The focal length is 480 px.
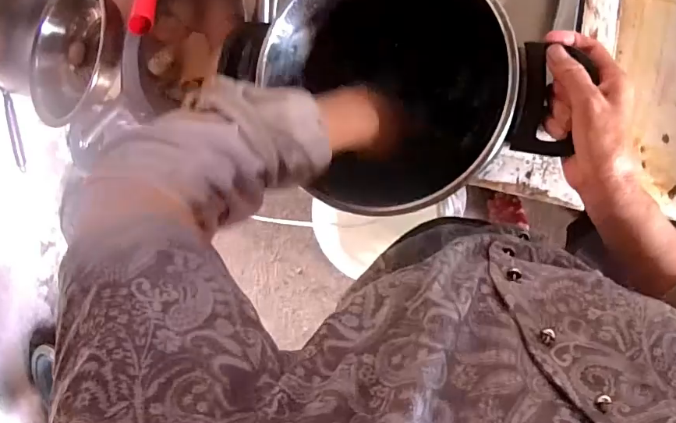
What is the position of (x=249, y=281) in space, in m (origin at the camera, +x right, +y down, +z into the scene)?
(-0.309, 0.238, 1.636)

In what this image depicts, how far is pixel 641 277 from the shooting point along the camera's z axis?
12.63 inches

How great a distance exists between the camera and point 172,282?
0.716 feet

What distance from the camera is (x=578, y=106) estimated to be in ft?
1.041

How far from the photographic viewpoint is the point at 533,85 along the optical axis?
0.357 metres

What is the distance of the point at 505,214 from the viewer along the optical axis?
1263mm

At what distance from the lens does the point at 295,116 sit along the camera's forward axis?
13.85 inches

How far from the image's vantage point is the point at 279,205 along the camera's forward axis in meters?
1.556

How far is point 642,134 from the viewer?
21.04 inches

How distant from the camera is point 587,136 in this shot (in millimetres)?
312
